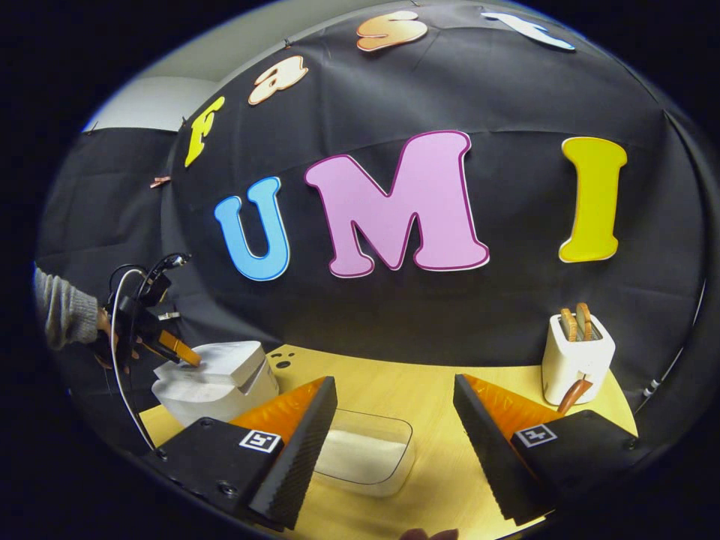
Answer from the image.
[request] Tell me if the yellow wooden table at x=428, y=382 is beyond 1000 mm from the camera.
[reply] No
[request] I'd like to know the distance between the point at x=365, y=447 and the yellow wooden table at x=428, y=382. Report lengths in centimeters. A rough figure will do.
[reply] As the crow flies, the point at x=365, y=447 to the yellow wooden table at x=428, y=382 is 28 cm.
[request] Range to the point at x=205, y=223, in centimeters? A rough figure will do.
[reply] The point at x=205, y=223 appears at a camera distance of 74 cm.
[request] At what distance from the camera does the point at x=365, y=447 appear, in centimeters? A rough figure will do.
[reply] From where the picture was taken, the point at x=365, y=447 is about 32 cm away.
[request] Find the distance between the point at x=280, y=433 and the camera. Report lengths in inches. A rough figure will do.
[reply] From the lens, the point at x=280, y=433 is about 3 in away.
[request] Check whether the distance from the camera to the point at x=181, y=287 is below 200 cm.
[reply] Yes
